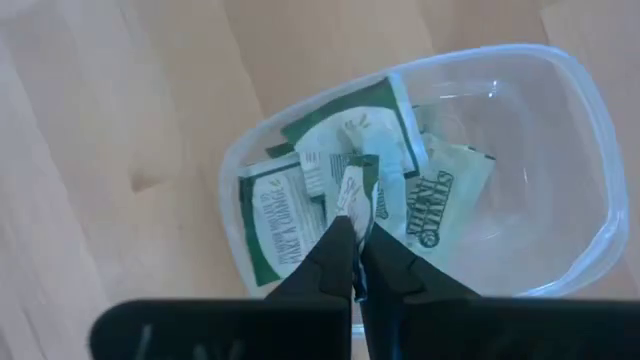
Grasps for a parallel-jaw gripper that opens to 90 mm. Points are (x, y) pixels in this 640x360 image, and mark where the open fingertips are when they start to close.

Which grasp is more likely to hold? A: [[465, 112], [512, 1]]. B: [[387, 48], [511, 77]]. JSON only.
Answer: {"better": "A", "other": "finger_hits_object"}

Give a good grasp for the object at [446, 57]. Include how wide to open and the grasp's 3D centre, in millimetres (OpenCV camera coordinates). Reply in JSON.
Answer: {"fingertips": [[471, 93], [490, 21]], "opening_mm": 32, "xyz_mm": [73, -55, 146]}

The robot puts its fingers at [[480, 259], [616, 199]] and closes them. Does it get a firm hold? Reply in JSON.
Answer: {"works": false, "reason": "misses"}

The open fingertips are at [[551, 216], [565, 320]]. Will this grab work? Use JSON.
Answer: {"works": true}

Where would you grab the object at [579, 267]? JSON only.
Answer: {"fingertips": [[557, 233], [577, 303]]}

